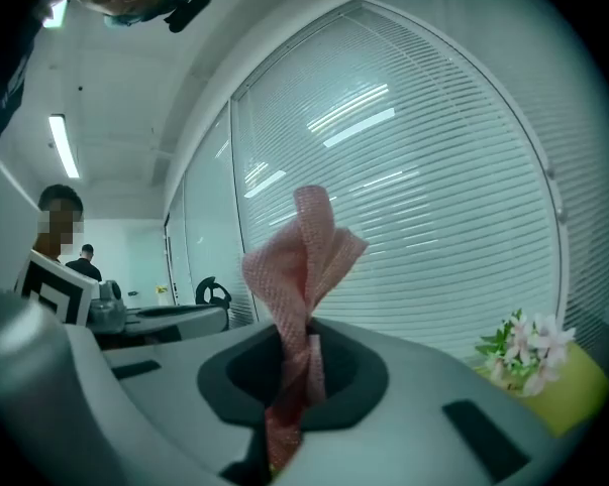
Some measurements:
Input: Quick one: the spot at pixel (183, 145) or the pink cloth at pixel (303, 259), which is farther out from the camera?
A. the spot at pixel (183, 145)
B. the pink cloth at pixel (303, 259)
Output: A.
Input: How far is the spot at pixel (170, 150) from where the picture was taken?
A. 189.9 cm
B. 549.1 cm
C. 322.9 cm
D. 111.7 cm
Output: A.
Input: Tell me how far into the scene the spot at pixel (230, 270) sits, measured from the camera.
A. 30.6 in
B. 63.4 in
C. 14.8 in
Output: A.
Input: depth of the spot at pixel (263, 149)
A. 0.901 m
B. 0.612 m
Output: B.
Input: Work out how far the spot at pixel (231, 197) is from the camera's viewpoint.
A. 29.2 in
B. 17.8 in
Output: A.
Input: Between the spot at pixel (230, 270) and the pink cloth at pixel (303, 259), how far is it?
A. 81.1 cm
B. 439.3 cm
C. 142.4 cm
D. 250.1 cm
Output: A.
